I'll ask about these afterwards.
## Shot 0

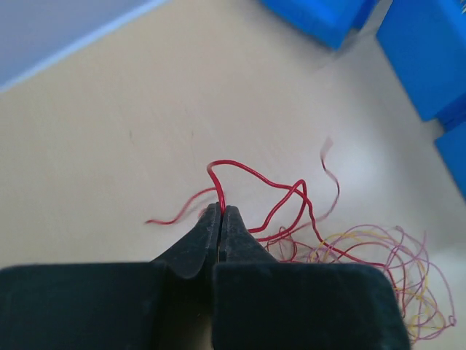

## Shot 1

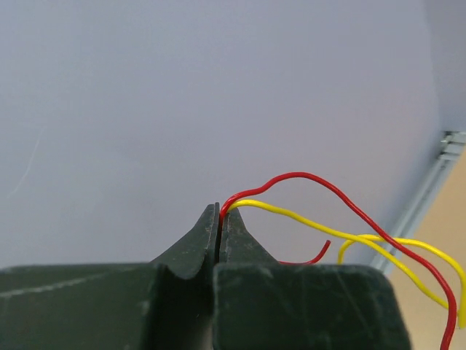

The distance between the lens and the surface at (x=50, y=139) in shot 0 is 15.5 inches.
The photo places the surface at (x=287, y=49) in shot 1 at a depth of 12.1 inches.
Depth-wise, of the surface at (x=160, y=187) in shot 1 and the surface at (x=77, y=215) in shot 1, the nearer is the surface at (x=77, y=215) in shot 1.
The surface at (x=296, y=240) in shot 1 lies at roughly 15.6 inches from the camera.
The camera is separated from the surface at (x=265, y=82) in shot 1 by 11.9 inches.
